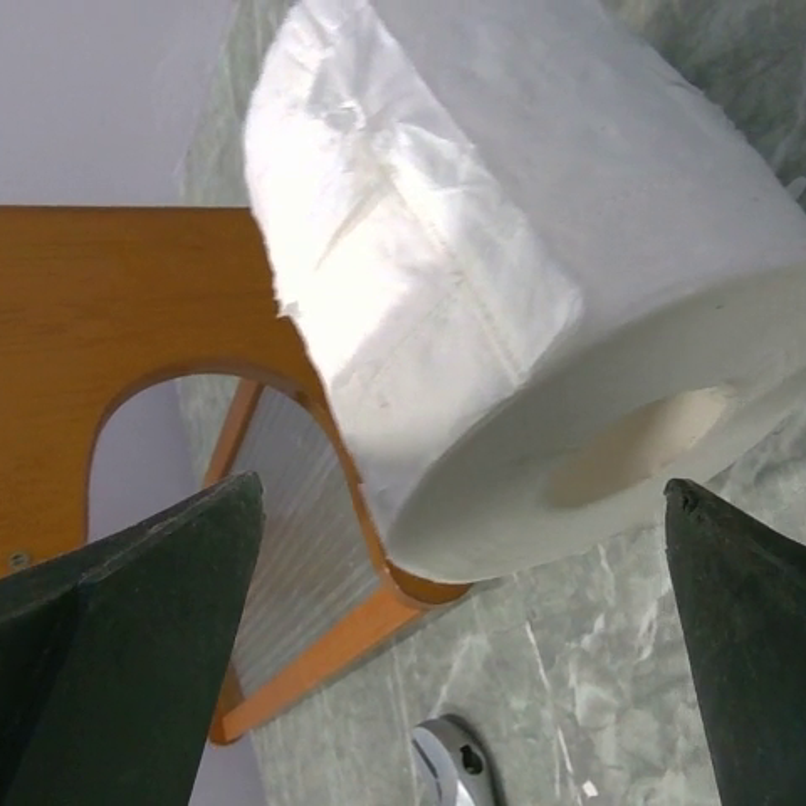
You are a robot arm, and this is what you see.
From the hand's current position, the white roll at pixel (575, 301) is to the right.
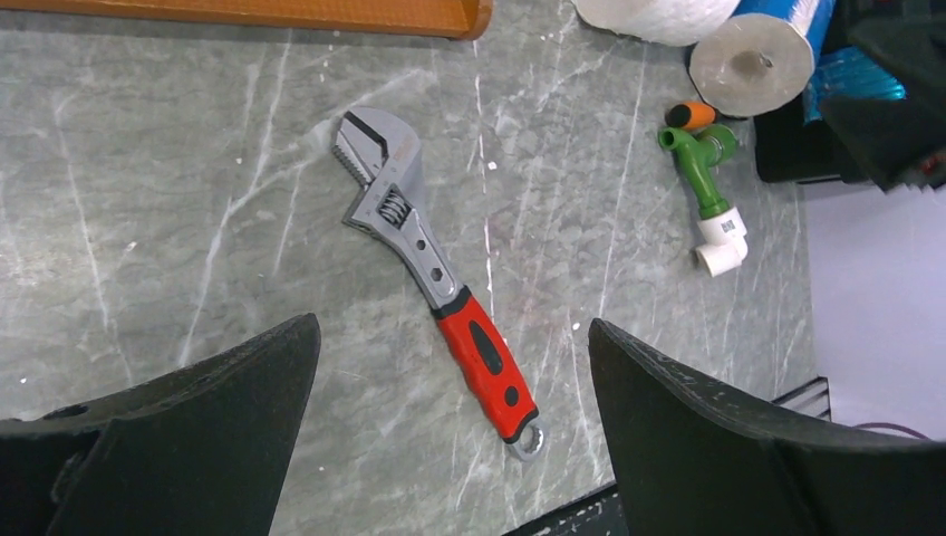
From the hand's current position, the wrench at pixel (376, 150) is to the left.
